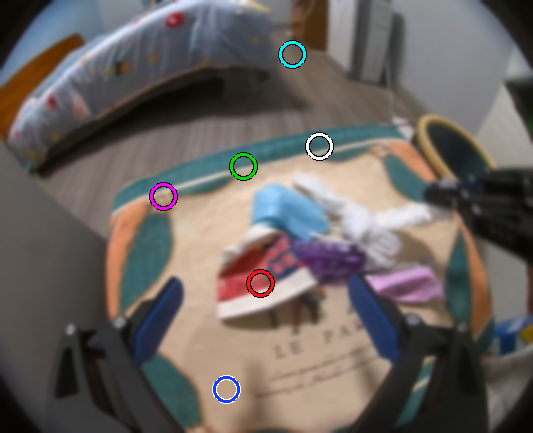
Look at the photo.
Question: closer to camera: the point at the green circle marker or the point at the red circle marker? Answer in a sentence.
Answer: The closer one is the point at the red circle marker.

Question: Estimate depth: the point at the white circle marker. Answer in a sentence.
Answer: The camera is 27.0 cm from the point at the white circle marker.

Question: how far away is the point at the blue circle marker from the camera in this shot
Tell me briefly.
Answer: 15.0 cm from the camera.

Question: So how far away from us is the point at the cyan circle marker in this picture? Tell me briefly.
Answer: Roughly 115.0 cm.

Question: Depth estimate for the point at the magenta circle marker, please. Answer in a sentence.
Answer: Its depth is about 25.0 cm.

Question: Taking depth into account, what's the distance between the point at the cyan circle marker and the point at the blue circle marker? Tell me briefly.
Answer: Just about 174.0 cm.

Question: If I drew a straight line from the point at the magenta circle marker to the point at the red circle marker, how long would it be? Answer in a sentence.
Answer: They're about 17.6 cm apart.

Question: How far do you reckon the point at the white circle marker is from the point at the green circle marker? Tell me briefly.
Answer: ~11.0 cm

